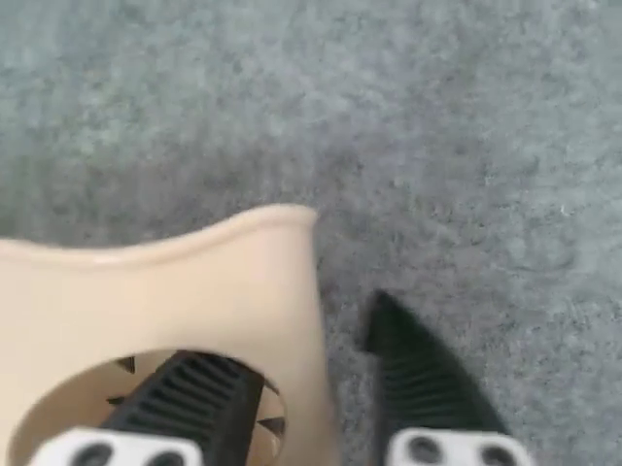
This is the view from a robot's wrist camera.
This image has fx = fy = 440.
How much farther off is point (x=317, y=114) than point (x=403, y=340)?
A. 4 centimetres B. 11 centimetres C. 6 centimetres D. 2 centimetres
Answer:
C. 6 centimetres
distance from camera to point (x=359, y=258)?
A. 10 centimetres B. 17 centimetres
Answer:
B. 17 centimetres
What's the distance to point (x=532, y=356) from the camera position?
A. 17 centimetres B. 8 centimetres
Answer:
A. 17 centimetres
Does point (x=216, y=192) sit beyond the 35 centimetres mark from the camera?
A. Yes B. No
Answer:
B. No
What distance is point (x=545, y=310) from the camera at?
A. 9 centimetres B. 34 centimetres C. 17 centimetres D. 69 centimetres
Answer:
C. 17 centimetres
How far does point (x=550, y=423) lie from the point of view of this shot?
A. 9 centimetres B. 17 centimetres
Answer:
B. 17 centimetres
How far are point (x=545, y=310) and point (x=216, y=192) from each other?
A. 13 centimetres B. 22 centimetres
Answer:
A. 13 centimetres
Based on this photo, what's the distance between point (x=550, y=423) and point (x=403, y=340)?
A. 26 centimetres B. 10 centimetres C. 16 centimetres D. 6 centimetres
Answer:
B. 10 centimetres
